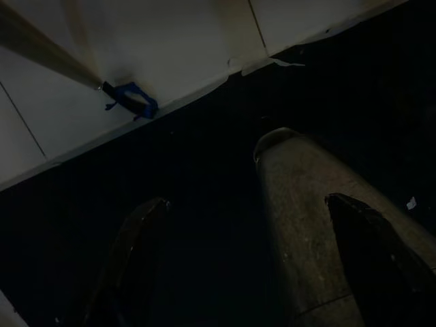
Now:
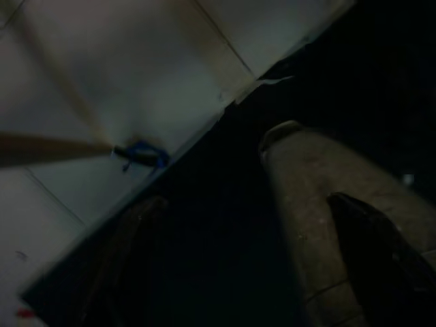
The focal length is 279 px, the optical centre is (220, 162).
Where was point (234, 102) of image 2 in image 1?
[240, 72]
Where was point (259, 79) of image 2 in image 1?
[271, 57]
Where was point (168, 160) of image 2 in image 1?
[156, 112]
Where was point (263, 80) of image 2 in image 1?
[275, 59]
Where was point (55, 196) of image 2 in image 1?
[22, 117]
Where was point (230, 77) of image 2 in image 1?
[243, 46]
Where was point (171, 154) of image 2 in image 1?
[161, 106]
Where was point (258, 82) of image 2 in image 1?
[269, 59]
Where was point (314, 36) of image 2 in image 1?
[336, 31]
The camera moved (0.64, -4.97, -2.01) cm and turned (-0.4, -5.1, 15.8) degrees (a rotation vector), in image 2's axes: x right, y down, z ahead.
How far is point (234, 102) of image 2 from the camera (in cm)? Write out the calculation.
In image 1: (240, 72)
Lens distortion: small
With the camera's turn undone = (240, 72) rotated by (0.4, 5.1, -15.8) degrees = (239, 64)
Disparity in y = 64 - 102 = -38 px
Pixels from centre = 64 - 162 = -98 px
Depth = (focal length * move down - pixels from centre * move ahead) / disparity = (279 * (-4.97) - (-98) * (-2.01)) / (-38) = (-1386.63 - 196.98) / (-38) = -1583.61 / (-38) = 41.7 cm
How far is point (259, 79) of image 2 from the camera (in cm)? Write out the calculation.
In image 1: (271, 57)
Lens distortion: small
With the camera's turn undone = (271, 57) rotated by (0.4, 5.1, -15.8) degrees = (265, 40)
Disparity in y = 40 - 79 = -39 px
Pixels from centre = 40 - 162 = -122 px
Depth = (focal length * move down - pixels from centre * move ahead) / disparity = (279 * (-4.97) - (-122) * (-2.01)) / (-39) = (-1386.63 - 245.22) / (-39) = -1631.85 / (-39) = 41.8 cm
